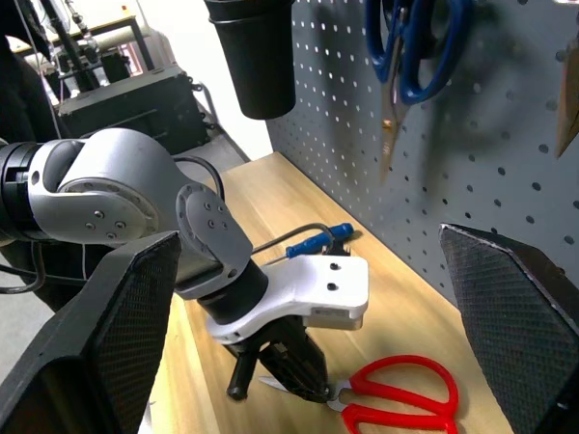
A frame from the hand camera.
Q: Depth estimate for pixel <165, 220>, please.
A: 21.3 cm.
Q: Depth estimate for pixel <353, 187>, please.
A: 46.8 cm.
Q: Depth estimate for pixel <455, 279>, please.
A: 9.9 cm.
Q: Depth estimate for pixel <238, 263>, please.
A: 24.6 cm.
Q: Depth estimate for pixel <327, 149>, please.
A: 49.4 cm.
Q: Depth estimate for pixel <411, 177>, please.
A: 33.8 cm.
